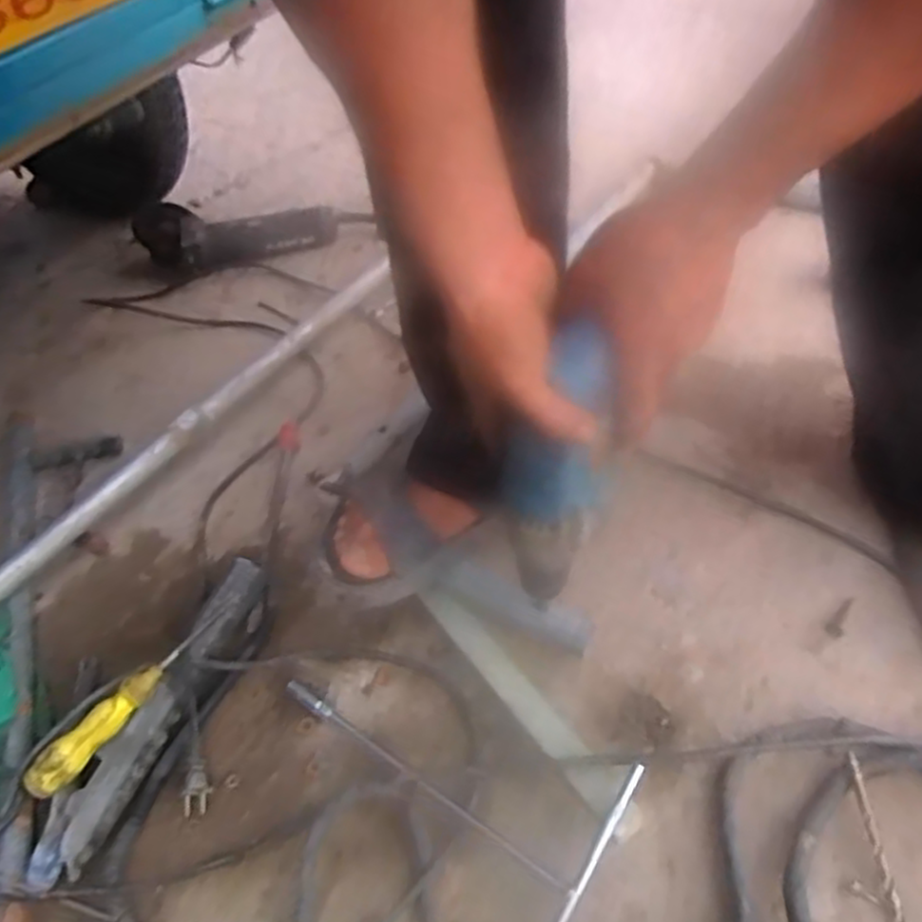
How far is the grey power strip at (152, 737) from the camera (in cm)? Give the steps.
Opposite edges: (258, 568), (61, 857)
Actual span across the view: about 29.3 cm
Span in the image = sqrt((258 - 61)^2 + (857 - 568)^2) = 350 px
Focal length: about 760 px
Depth = focal length * actual span / span in the image = 760 * 29.3 / 350 = 63.6 cm
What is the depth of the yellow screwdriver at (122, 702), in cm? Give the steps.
Opposite edges: (36, 798), (226, 609)
Actual span across the view: about 21.7 cm
Span in the image = sqrt((226 - 36)^2 + (798 - 609)^2) = 268 px
Depth = focal length * actual span / span in the image = 760 * 21.7 / 268 = 61.5 cm
